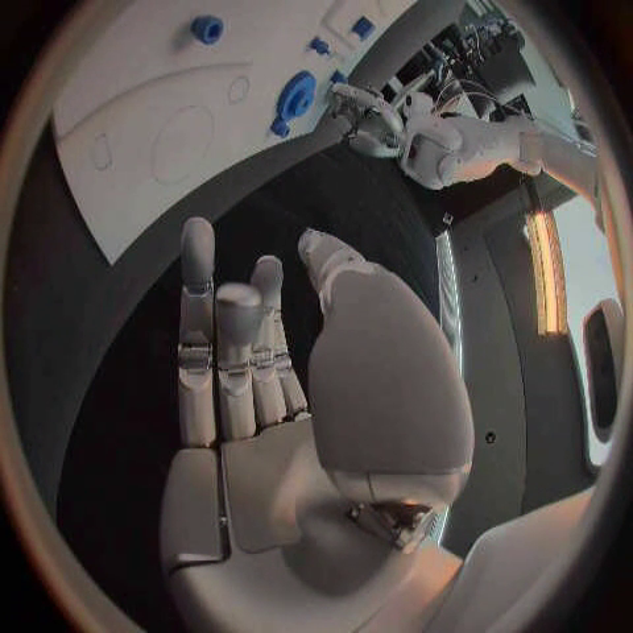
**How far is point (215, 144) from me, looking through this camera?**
about 133 millimetres

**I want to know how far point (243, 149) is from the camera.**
about 180 millimetres

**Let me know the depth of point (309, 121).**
about 257 millimetres

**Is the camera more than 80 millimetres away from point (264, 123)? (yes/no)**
yes

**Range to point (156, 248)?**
about 167 millimetres

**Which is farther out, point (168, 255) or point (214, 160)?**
point (168, 255)

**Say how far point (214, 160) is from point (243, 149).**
about 49 millimetres

